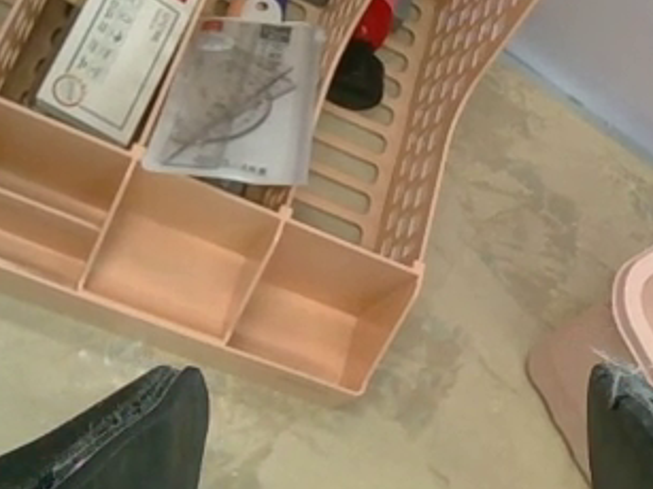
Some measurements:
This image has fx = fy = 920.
What is the depth value of the point at x=88, y=171?
Answer: The photo places the point at x=88, y=171 at a depth of 49.2 cm.
Of the two, the point at x=188, y=424 and the point at x=47, y=207, which is closest to the camera?
Answer: Weighing the point at x=188, y=424 against the point at x=47, y=207 for camera distance, the nearer is the point at x=188, y=424.
Could you estimate how far the point at x=192, y=447 is from the camera?
Answer: The point at x=192, y=447 lies at roughly 14.5 cm from the camera.
